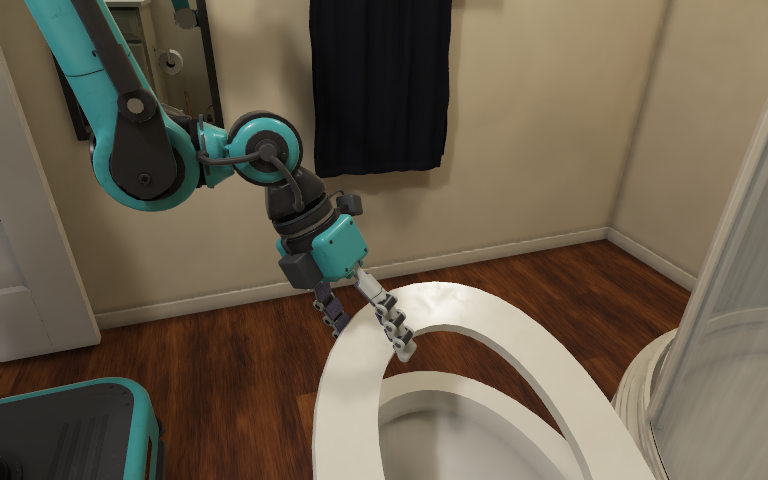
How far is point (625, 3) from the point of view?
5.176 ft

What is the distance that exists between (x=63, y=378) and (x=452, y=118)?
1.372 metres

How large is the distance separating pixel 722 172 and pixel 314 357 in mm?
1422

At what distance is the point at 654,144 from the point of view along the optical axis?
1.766 meters

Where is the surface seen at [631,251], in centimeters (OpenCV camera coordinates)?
(100.3, 4.7, 192.8)

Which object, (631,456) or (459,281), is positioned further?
(459,281)

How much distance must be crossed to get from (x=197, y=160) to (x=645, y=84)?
1.825 metres

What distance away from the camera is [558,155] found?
5.822 feet

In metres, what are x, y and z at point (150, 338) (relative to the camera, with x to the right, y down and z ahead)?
(-0.712, 0.300, 1.452)

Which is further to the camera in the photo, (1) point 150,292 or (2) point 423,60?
(1) point 150,292

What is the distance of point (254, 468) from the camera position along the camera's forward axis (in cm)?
106.9

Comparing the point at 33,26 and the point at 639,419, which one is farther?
the point at 33,26

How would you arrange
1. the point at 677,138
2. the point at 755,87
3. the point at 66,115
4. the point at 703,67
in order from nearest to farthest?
the point at 66,115, the point at 755,87, the point at 703,67, the point at 677,138

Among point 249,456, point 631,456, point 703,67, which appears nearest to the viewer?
point 631,456

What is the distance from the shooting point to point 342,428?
1.618 ft

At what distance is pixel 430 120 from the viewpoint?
4.689 ft

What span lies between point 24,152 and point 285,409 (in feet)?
2.889

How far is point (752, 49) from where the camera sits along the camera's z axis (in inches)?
55.18

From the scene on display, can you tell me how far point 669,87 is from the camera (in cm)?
167.4

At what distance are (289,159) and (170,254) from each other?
3.837ft

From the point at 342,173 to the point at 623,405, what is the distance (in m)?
0.948

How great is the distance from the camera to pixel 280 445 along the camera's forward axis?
1123 millimetres

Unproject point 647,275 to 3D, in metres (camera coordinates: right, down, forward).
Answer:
(0.996, 0.134, 1.799)
